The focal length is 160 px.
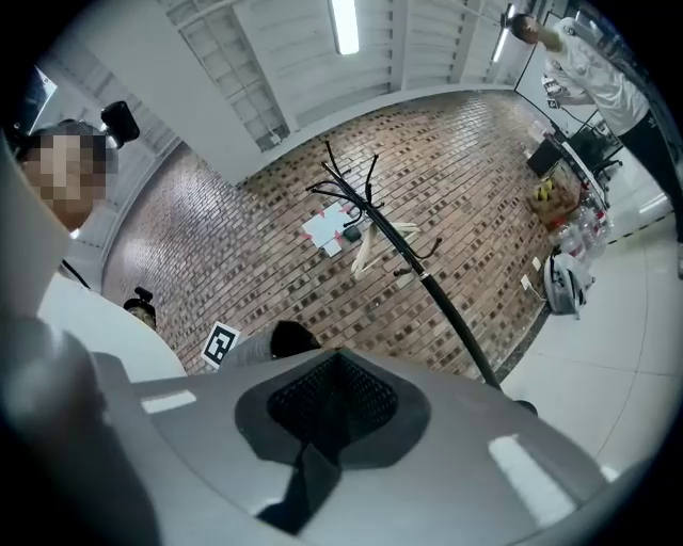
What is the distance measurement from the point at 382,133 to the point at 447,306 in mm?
1489

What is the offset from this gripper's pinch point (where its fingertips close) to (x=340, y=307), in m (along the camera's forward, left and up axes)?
(0.820, -0.003, -0.163)

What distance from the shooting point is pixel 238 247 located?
3.604ft

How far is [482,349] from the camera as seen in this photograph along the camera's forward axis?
76.0 cm

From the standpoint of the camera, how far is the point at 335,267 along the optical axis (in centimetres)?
97.5

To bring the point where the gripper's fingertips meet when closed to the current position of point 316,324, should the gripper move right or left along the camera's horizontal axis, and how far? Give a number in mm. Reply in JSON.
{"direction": "left", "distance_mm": 143}

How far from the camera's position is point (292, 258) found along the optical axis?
1.022 m

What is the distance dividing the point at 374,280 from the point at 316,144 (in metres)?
1.292

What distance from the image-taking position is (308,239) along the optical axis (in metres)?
1.033

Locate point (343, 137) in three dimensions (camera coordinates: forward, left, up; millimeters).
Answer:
(1197, -13, 1196)

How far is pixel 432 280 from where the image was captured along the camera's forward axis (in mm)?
575

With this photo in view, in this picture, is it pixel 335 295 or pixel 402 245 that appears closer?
pixel 402 245

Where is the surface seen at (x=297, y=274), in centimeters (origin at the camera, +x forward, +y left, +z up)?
(99.8, 28.1, -2.5)

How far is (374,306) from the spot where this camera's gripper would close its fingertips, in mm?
834

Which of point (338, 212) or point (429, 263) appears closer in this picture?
point (429, 263)

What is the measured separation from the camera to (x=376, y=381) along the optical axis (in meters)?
0.070

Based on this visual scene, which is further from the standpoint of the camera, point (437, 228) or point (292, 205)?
point (292, 205)

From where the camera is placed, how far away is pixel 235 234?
1128mm

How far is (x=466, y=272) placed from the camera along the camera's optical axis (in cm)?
86.3

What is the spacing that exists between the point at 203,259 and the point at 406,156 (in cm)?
188.7

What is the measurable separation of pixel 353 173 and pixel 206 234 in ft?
4.486

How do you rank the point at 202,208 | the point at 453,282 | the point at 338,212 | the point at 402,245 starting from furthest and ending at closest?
the point at 202,208 > the point at 338,212 > the point at 453,282 > the point at 402,245

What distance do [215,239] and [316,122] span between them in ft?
4.864

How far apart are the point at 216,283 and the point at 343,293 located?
995 mm

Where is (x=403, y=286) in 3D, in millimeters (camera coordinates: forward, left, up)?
(902, -363, -91)

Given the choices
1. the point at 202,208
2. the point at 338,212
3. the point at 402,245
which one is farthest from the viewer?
the point at 202,208

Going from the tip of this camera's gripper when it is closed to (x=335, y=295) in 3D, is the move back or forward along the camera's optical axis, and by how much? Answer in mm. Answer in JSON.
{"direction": "forward", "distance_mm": 836}
